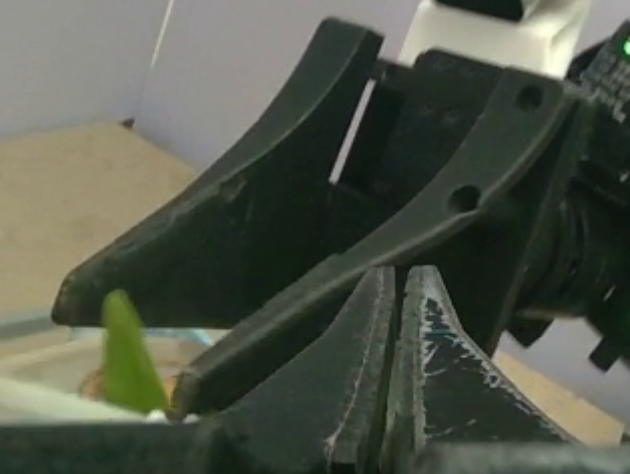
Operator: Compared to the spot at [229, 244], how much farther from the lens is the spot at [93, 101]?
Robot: 74.7 cm
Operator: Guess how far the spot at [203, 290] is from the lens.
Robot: 22.6 cm
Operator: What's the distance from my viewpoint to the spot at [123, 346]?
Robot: 19.1 cm
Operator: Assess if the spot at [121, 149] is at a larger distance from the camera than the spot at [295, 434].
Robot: yes
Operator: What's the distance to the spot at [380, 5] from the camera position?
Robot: 86.1 cm
